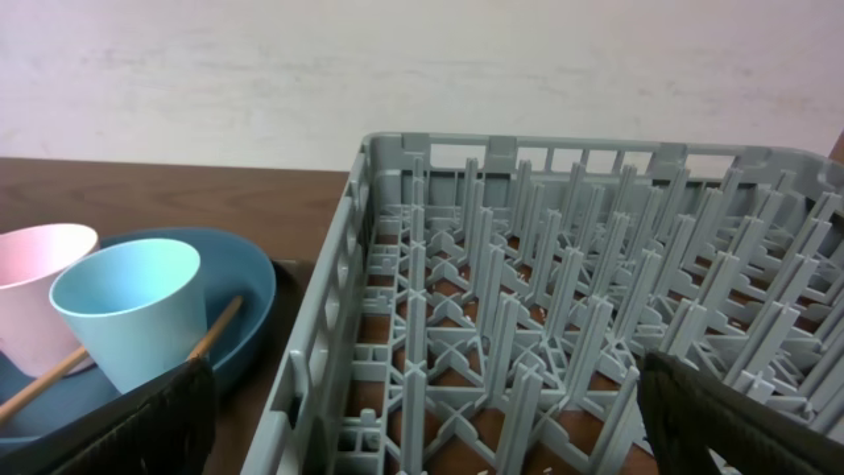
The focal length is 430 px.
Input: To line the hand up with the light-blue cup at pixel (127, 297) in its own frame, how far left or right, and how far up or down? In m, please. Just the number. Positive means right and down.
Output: -0.194, 0.083
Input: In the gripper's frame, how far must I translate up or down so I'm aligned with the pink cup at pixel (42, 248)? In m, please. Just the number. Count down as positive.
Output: 0.059
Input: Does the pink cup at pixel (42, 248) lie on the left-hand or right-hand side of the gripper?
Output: left
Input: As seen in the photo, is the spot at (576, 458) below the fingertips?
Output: yes
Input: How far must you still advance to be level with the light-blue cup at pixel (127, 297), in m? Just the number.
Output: 0.166
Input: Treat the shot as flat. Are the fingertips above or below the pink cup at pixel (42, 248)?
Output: below
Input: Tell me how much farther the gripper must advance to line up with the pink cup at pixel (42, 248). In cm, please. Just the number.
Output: 18.9
